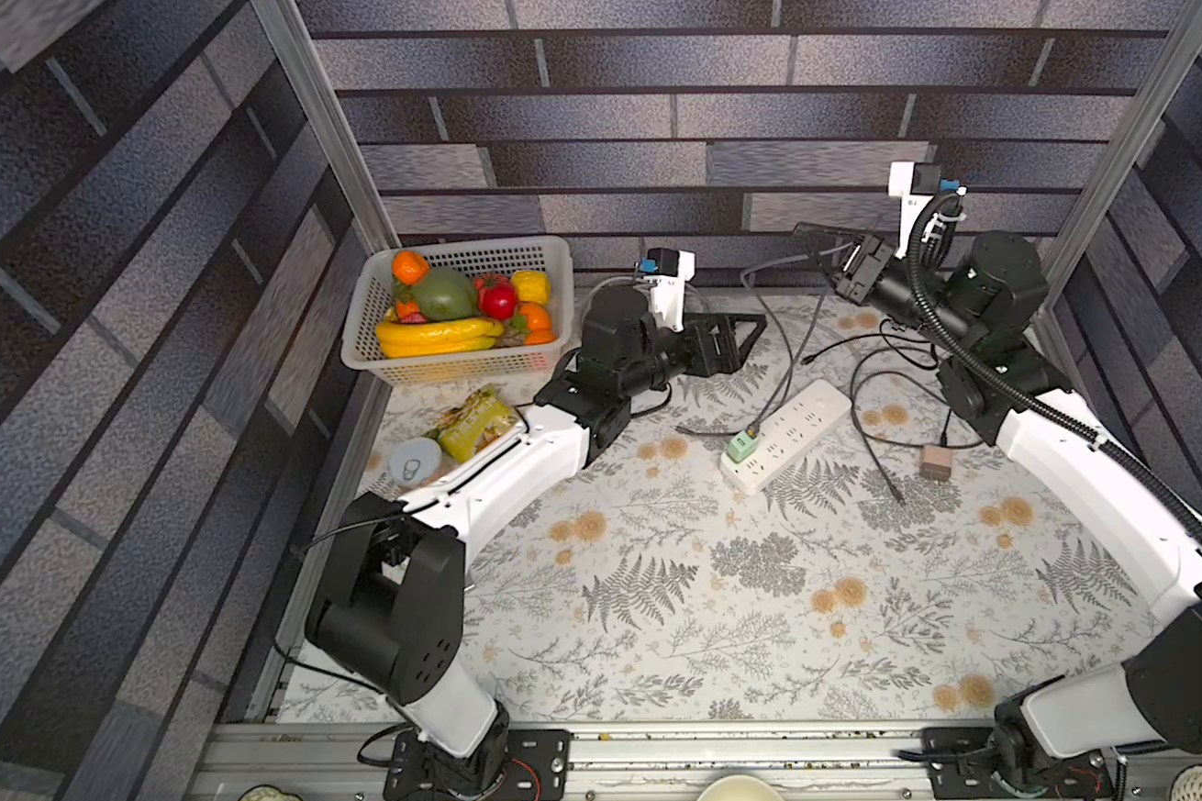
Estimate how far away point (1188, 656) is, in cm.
42.5
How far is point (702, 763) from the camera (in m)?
0.772
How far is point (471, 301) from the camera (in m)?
1.111
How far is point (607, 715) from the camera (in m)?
0.793
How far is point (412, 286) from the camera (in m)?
1.102
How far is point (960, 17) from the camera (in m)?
0.906
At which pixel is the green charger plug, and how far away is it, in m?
(740, 447), 0.941 m
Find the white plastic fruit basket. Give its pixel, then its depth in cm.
(428, 311), 107.6 cm
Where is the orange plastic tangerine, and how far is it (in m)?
(409, 267), 1.109 m
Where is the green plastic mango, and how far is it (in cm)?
(443, 293), 109.7 cm
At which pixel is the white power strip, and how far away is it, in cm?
(823, 403), 105.5 cm
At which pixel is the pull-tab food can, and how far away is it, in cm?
(414, 461), 94.0 cm
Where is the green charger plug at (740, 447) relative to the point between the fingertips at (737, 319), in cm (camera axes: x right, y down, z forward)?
1.2, 17.4, 12.3
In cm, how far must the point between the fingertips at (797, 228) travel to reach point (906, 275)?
12.0
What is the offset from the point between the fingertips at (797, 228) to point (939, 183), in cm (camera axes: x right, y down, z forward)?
12.1, -3.0, -5.9
